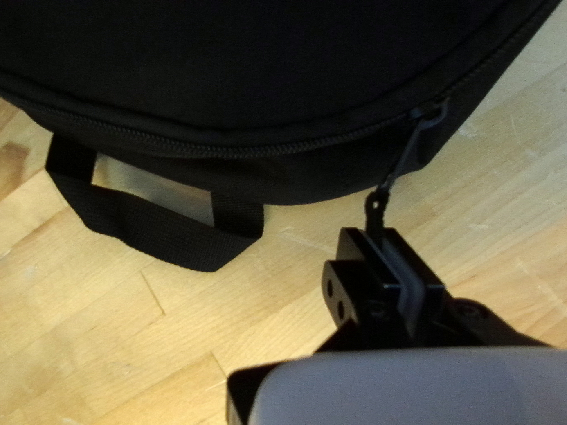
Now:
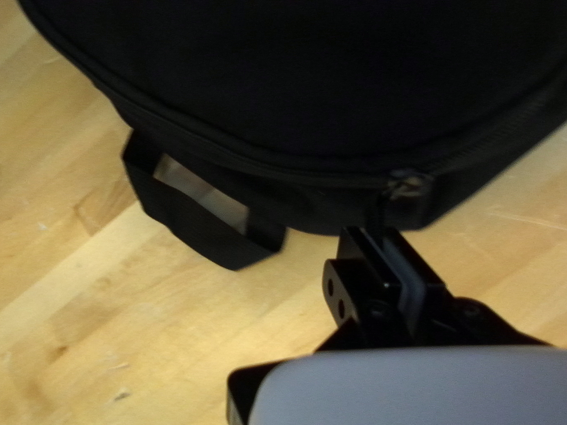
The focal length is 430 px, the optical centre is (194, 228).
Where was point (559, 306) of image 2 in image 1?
hidden
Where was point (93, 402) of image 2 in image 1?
out of view
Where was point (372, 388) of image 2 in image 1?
on the gripper
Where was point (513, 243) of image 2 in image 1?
[299, 269]
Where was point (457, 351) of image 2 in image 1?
on the gripper
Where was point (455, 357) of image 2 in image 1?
on the gripper
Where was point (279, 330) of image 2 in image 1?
[70, 343]
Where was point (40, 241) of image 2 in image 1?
out of view
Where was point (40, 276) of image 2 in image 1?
out of view
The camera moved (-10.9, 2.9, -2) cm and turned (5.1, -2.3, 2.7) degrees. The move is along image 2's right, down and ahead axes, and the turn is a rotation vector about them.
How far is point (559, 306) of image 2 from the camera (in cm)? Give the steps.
Same point in image 1: hidden, so can't triangulate
Depth ≈ 22.2 cm
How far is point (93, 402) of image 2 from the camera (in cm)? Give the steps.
Same point in image 1: out of view, so can't triangulate
Depth ≈ 29.2 cm
